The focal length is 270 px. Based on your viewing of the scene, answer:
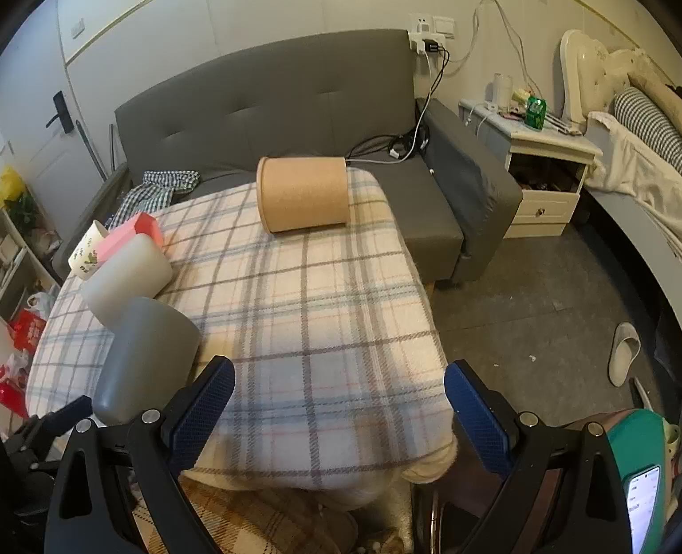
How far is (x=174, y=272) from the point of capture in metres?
0.288

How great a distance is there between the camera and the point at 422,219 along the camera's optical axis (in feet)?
2.033

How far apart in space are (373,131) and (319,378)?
85.6cm

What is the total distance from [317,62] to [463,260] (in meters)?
0.740

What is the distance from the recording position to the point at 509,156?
2.237 ft

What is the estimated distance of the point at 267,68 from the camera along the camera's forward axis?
66.9 centimetres

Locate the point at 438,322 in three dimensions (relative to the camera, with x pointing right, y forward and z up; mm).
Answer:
(287, 760, -132)

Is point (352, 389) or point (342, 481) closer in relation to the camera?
point (342, 481)

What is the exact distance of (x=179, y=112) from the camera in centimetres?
73.0

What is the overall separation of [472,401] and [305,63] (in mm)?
941

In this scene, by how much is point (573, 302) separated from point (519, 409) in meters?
0.482

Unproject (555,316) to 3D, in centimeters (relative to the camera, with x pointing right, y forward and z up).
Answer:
(72.2, 70.6, -12.8)

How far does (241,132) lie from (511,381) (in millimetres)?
1149

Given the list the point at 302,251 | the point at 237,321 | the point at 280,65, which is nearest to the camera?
the point at 237,321

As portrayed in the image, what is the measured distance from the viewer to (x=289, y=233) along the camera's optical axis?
0.304 m

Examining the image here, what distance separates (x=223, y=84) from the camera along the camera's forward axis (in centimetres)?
68.8

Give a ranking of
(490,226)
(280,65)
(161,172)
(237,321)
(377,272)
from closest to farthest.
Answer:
1. (237,321)
2. (377,272)
3. (490,226)
4. (280,65)
5. (161,172)

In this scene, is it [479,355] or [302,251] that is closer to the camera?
[302,251]

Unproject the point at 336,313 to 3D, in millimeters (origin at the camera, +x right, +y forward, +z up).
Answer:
(-4, 227, -30)

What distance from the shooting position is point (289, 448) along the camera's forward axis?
15.6 cm

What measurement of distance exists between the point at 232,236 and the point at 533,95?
1288 mm

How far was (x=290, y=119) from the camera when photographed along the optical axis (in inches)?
31.04

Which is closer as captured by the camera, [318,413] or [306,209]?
[318,413]
